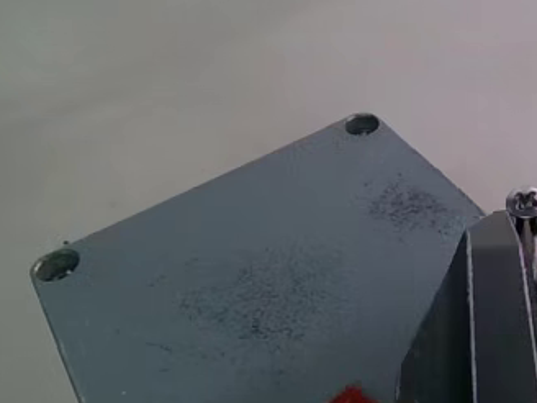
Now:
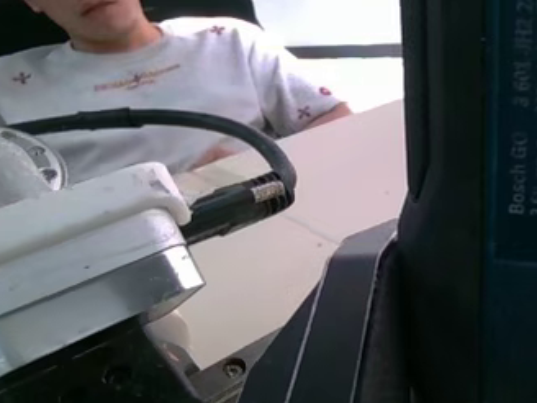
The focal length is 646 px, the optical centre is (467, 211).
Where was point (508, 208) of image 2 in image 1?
out of view
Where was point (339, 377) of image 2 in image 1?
on the gripper
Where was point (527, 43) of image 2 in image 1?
out of view
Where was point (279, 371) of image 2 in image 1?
on the gripper
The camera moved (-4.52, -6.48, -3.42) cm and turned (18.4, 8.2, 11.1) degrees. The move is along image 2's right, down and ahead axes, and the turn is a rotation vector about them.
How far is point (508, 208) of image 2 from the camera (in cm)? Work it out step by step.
In image 1: out of view, so can't triangulate
Depth ≈ 6.7 cm
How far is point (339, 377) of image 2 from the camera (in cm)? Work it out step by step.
In image 1: it moves with the camera, so can't triangulate
Depth ≈ 6.1 cm
